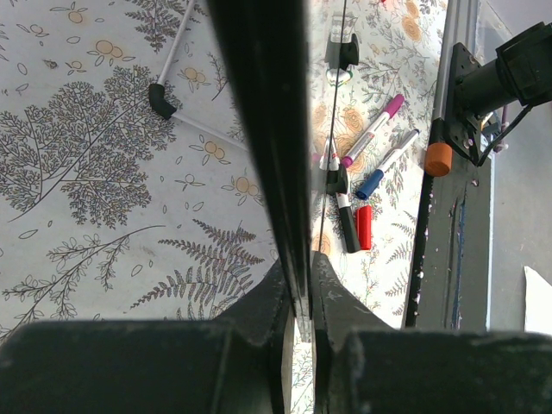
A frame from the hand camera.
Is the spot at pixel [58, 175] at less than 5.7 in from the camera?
No.
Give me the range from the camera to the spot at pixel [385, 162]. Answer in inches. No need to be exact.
I'd say 15 in.
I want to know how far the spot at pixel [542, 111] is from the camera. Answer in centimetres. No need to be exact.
Estimated at 69 cm.
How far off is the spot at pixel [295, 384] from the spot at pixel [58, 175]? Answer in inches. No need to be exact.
About 8 in, straight-line.
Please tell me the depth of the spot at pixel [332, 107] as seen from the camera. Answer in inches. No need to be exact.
Roughly 14 in from the viewpoint.
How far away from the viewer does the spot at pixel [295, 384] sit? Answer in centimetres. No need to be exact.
Somewhere near 27 cm.
